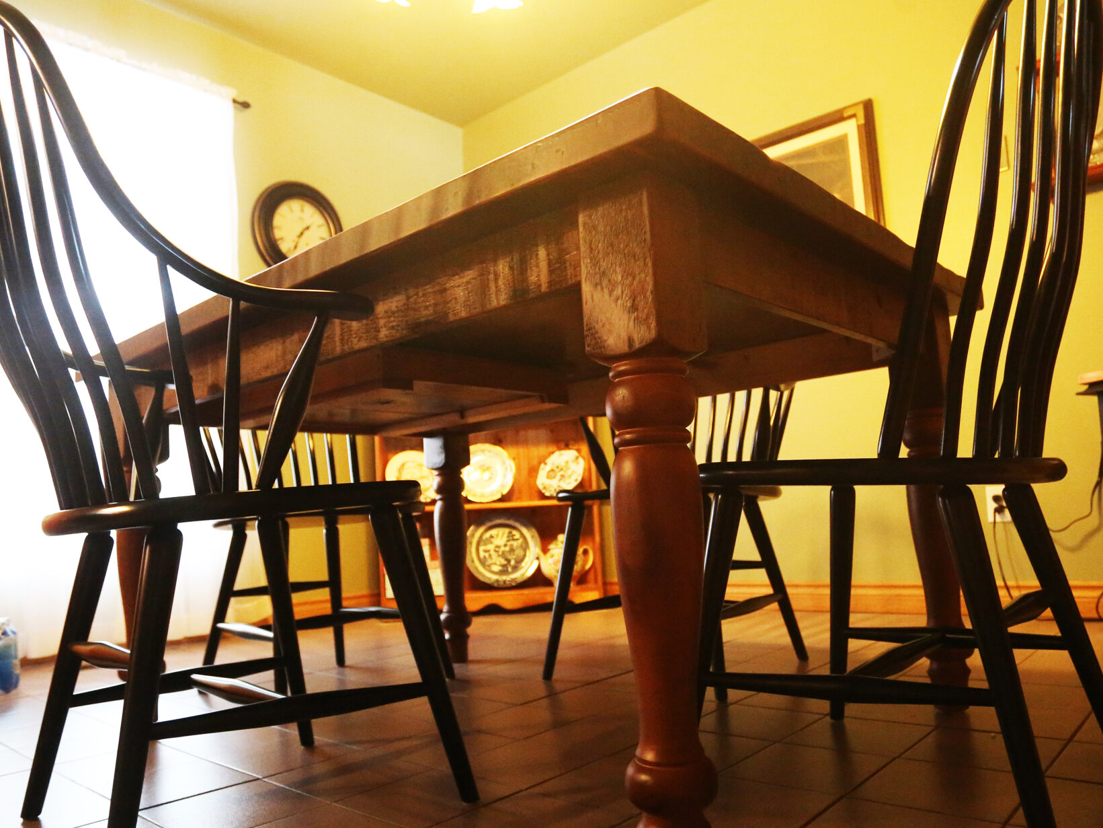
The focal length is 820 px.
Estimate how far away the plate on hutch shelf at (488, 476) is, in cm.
364.8
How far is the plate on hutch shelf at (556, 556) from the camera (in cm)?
374.4
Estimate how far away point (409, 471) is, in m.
3.76
